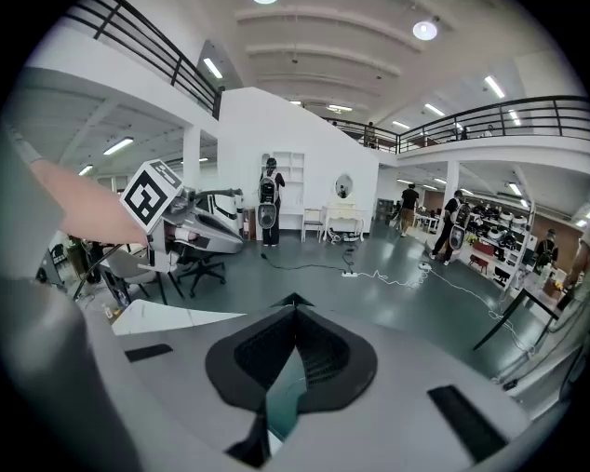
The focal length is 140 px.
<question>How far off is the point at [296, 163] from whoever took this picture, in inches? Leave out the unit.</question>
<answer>112.7</answer>
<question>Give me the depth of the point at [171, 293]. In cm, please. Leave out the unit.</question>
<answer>124.6</answer>
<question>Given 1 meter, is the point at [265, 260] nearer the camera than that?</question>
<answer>no</answer>
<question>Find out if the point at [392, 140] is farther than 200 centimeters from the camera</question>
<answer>yes</answer>
